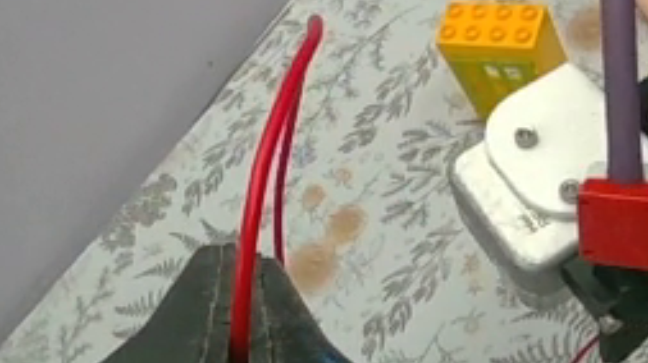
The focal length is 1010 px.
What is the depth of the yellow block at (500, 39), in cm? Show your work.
Real span: about 6.9 cm
Endpoints: (453, 71), (543, 11)
Span in pixels = sqrt((543 - 453)^2 + (71 - 11)^2) = 108 px
Depth = focal length * real span / span in pixels = 1010 * 6.9 / 108 = 64.5 cm
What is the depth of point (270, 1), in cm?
85.6
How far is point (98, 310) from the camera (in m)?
0.790
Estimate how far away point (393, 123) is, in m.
0.746
